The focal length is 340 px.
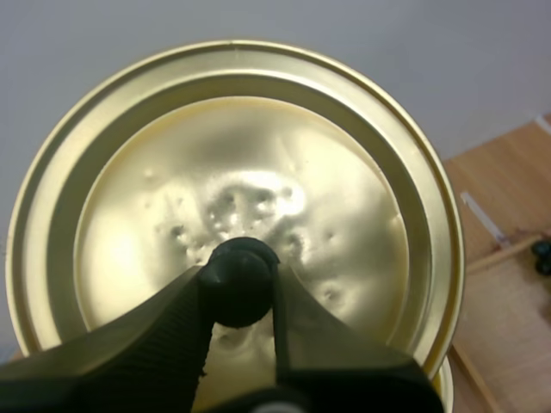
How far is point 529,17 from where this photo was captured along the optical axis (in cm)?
31.8

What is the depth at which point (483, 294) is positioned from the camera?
37.9 cm

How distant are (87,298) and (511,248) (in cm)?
42.5

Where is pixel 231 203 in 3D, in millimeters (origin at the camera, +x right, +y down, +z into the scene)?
(-22, -1, 148)

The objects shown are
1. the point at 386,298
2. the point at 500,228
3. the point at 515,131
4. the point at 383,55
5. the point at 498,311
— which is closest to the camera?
the point at 386,298

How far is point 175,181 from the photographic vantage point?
0.485 ft

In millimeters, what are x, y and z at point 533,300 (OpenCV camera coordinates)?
(278, 105, 366)

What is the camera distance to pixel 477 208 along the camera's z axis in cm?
43.9

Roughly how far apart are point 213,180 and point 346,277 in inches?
2.84

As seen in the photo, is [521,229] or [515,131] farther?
[515,131]

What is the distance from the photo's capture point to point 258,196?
0.149 meters

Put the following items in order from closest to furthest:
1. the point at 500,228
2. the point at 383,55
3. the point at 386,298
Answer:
the point at 386,298 < the point at 383,55 < the point at 500,228

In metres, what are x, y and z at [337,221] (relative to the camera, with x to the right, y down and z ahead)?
(0.025, 0.007, 0.149)

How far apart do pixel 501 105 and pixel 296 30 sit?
1.079 feet

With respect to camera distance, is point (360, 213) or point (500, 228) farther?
point (500, 228)

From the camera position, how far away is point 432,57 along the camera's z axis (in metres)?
0.311

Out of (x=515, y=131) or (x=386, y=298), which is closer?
(x=386, y=298)

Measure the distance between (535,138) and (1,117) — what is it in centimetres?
62.1

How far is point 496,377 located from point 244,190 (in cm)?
35.4

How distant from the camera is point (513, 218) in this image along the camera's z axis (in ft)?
1.390

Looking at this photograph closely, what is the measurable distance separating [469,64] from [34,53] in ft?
1.253

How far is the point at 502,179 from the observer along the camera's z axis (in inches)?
17.87

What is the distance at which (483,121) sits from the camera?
44.0 cm
